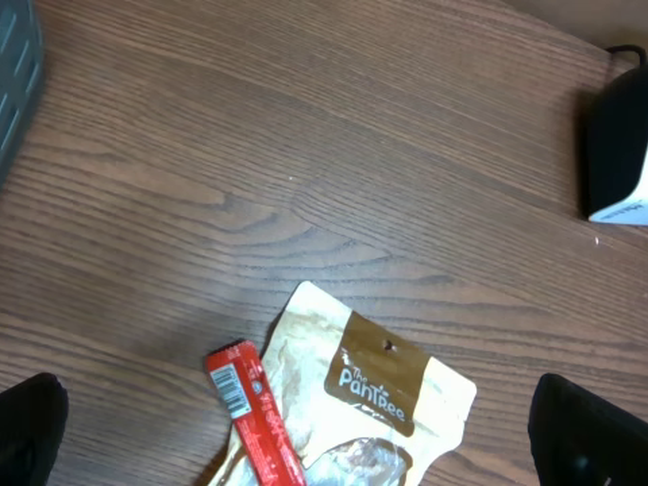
Question: Identify the one closer to the camera: point column 446, row 222 or point column 381, row 438.
Answer: point column 381, row 438

Question: Quick one: point column 328, row 197 nearer the lens than point column 128, row 448?
Answer: No.

Question: Is point column 321, row 447 in front of point column 412, row 342, as seen from the camera?
Answer: Yes.

Question: How far away from the viewer does point column 193, row 83 sit, in millimeters?
Answer: 312

Question: What distance separates point column 446, row 222 from point column 193, row 83, in millimeters?
Answer: 219

